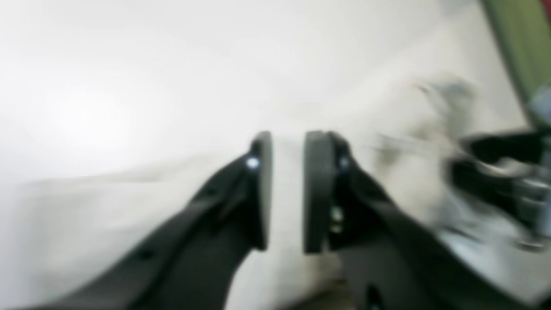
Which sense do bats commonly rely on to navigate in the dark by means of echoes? Many bats rely on hearing, using echolocation to navigate in the dark.
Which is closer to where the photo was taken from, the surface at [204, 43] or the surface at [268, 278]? the surface at [268, 278]
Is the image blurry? Yes, the image is noticeably blurry.
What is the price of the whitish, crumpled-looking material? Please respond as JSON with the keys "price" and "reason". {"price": null, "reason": "The price cannot be determined from the photo."}
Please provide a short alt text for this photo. A blurry close-up shows dark gripper fingers over a pale surface with whitish, crumpled-looking material.
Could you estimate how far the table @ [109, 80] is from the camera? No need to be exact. 23 centimetres
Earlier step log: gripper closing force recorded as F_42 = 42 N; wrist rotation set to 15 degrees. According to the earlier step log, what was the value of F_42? 42 N
